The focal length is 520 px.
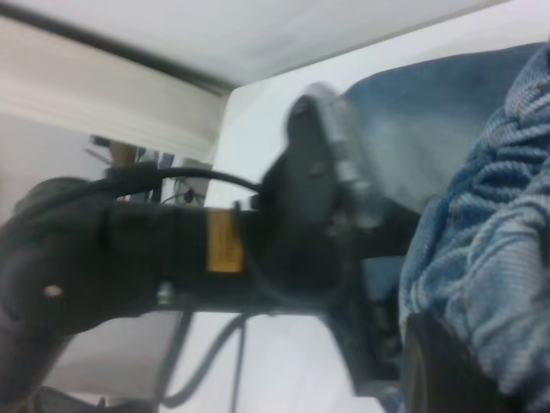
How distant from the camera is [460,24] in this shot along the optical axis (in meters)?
0.434

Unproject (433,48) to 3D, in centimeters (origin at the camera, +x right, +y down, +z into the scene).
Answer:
(14.2, -14.2, 45.7)

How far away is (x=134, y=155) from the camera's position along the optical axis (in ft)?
7.406

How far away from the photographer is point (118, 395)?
2.986 m

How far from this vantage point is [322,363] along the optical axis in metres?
0.471

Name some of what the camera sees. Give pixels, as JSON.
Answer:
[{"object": "waistband", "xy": [498, 257]}]

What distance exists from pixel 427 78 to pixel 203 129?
68.9 cm

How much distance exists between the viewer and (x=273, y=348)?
0.561 meters

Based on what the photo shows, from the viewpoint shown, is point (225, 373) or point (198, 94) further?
point (198, 94)

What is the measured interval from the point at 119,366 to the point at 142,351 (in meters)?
0.149

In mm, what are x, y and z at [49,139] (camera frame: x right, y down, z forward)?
(-1188, -390, 2842)

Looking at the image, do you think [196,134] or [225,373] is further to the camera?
[196,134]

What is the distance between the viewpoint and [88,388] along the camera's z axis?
2.934m

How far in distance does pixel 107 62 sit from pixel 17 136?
214.6 cm

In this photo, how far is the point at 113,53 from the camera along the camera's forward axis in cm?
96.7

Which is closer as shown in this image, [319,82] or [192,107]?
[319,82]

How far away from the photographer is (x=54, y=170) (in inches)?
113.53
